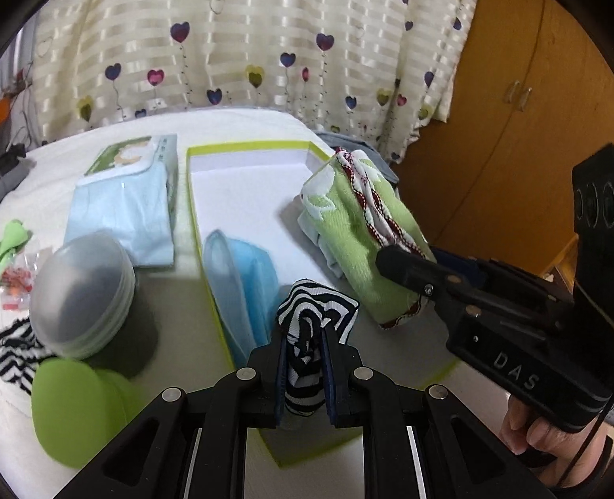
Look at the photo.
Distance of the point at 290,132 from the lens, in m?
0.389

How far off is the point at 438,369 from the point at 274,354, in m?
0.137

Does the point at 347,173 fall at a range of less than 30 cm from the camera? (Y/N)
Y

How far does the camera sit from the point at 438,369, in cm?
14.9

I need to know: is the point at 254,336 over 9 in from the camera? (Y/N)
N

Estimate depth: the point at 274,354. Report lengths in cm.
8.6

